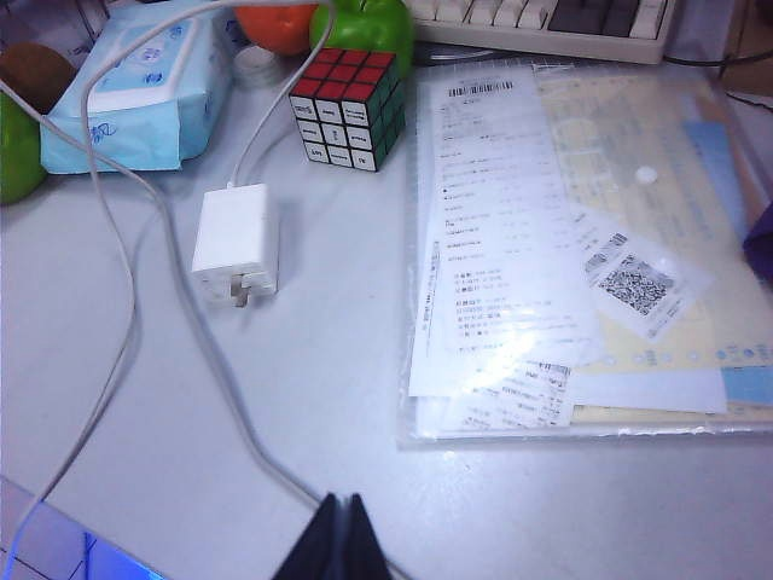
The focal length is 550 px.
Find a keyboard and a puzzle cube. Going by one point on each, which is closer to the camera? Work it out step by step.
Keyboard: at (626, 30), depth: about 39.6 cm
Puzzle cube: at (347, 99), depth: about 35.5 cm
Depths: 35.5 < 39.6
Answer: puzzle cube
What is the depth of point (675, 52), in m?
0.43
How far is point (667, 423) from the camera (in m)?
0.26
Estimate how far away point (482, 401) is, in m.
0.27
